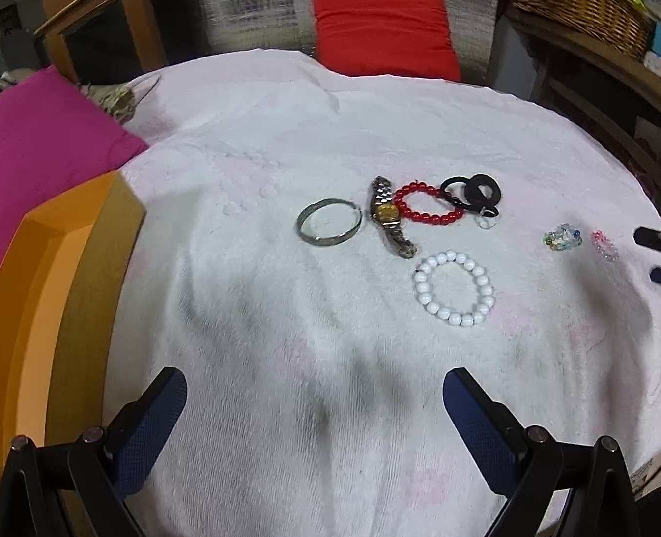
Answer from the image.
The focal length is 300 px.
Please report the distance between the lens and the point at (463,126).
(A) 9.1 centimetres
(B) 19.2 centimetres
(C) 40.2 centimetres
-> C
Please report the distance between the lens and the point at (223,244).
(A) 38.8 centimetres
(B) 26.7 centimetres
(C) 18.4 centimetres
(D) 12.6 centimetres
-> B
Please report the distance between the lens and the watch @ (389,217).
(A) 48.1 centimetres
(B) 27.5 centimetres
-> B
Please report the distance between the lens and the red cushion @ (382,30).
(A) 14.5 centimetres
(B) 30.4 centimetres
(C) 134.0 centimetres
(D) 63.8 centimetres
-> D
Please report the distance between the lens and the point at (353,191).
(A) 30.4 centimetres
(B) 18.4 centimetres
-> A
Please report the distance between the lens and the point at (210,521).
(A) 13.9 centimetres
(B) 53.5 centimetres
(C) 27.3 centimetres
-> A
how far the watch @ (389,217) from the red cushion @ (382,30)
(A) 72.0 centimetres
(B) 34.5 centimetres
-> A
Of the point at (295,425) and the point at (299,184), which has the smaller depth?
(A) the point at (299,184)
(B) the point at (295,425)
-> B
